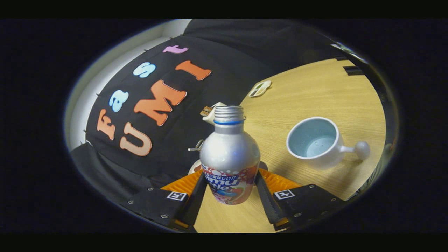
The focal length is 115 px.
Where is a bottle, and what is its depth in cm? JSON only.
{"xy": [229, 155], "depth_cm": 9.3}
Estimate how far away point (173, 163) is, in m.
0.726
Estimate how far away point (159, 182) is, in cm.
69.9
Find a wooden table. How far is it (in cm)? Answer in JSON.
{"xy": [315, 91], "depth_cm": 20.0}
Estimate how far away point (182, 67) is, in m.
0.580
